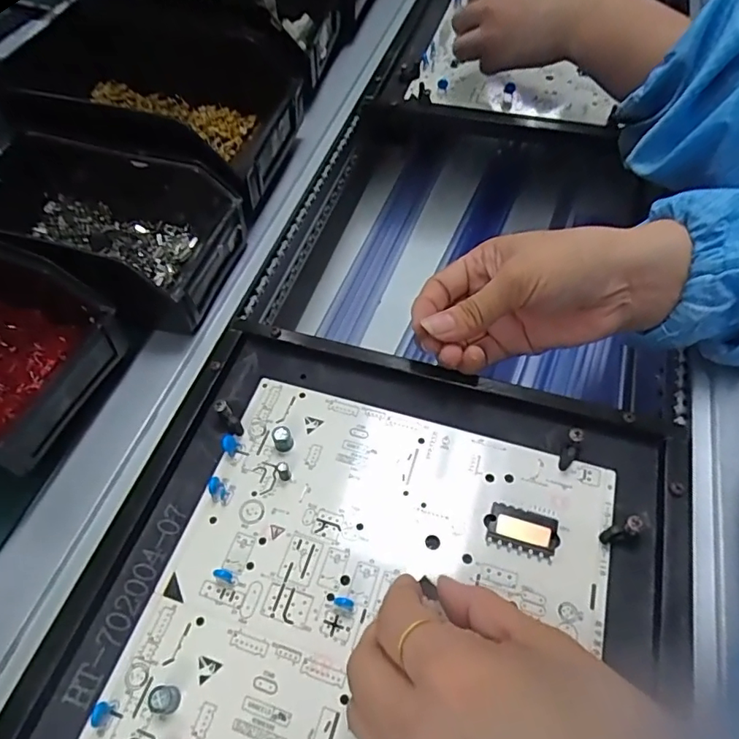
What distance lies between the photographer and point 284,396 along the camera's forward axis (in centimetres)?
31.9

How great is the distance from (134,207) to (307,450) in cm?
23.3

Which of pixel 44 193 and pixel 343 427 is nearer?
pixel 343 427

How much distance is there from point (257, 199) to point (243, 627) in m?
0.285

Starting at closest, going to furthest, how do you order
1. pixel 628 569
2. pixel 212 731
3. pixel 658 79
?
pixel 212 731
pixel 628 569
pixel 658 79

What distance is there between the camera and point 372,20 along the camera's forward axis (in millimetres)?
566

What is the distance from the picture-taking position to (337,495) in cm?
28.2

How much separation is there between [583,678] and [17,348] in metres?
0.342

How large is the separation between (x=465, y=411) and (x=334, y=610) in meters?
0.130

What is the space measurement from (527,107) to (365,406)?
0.352m

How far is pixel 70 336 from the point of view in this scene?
32.2cm

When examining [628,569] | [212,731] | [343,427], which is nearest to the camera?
[212,731]

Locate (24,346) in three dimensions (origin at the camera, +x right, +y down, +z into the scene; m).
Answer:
(-0.212, -0.014, 0.320)

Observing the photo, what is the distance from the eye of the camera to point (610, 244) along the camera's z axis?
27.8cm

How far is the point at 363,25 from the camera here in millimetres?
557

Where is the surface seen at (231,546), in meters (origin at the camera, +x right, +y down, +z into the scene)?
(-0.071, 0.091, 0.268)

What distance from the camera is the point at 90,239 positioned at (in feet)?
1.269

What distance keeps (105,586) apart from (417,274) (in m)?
0.383

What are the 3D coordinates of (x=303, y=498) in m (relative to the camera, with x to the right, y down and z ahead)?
(-0.036, 0.069, 0.281)

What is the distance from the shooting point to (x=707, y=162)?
0.356 meters

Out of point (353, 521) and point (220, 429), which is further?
point (220, 429)

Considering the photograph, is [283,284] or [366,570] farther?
[283,284]

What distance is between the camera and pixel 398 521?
0.899 ft
